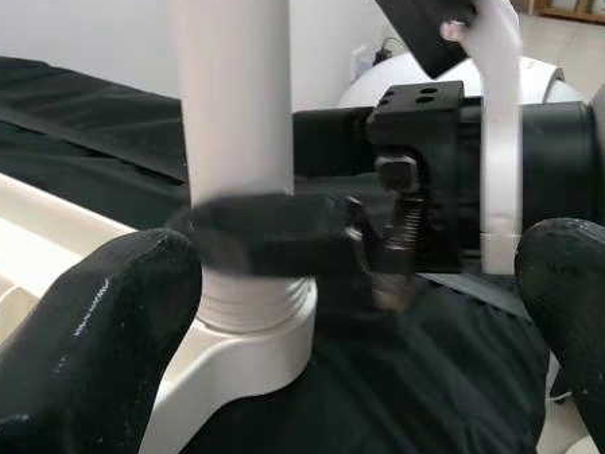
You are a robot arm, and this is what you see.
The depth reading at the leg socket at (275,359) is 7.8 inches.
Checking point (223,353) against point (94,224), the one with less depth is point (223,353).
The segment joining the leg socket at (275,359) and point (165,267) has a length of 4.7 inches.
